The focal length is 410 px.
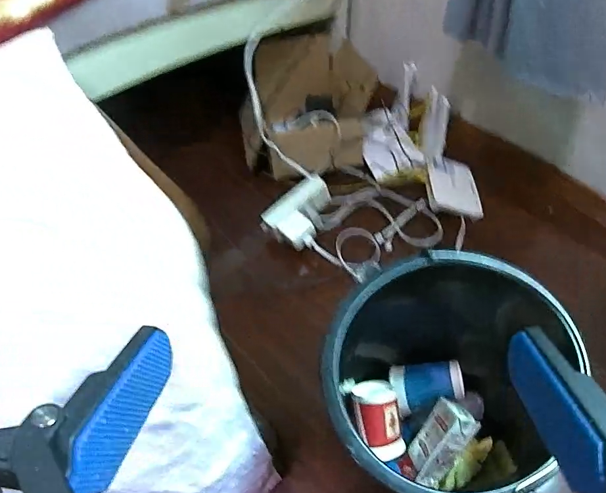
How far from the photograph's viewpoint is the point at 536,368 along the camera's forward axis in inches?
3.59

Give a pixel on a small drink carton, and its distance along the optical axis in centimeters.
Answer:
[443, 436], 39.7 centimeters

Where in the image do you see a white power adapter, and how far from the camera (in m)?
(296, 214), 0.703 m

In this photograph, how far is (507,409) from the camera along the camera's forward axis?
16.62 inches

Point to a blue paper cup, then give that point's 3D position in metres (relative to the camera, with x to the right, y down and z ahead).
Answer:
[427,381], at (0.149, 0.168, 0.458)

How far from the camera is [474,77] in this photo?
0.77 metres

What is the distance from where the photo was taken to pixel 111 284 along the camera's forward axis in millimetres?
137

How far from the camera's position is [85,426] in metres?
0.07

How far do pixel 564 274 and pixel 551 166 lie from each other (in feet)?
0.82

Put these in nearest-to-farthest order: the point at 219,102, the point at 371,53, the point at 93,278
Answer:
the point at 93,278
the point at 371,53
the point at 219,102

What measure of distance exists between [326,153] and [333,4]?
0.41 metres

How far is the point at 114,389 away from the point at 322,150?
76.2cm

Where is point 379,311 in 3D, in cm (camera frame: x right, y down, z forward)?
(7.6, 6.5, 39.4)

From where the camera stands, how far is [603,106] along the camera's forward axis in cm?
56.7

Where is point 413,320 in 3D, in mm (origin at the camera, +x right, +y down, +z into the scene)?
(123, 85, 437)

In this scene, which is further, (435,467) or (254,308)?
(254,308)

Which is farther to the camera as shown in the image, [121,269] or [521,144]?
[521,144]

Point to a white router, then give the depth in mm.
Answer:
[454,190], 745 mm

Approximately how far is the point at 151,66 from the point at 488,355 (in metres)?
0.73

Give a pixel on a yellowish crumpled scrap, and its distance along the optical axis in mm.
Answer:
(503, 458), 383 mm

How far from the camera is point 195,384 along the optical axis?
0.19 meters

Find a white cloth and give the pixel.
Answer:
(18,260)

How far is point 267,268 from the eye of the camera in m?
0.69
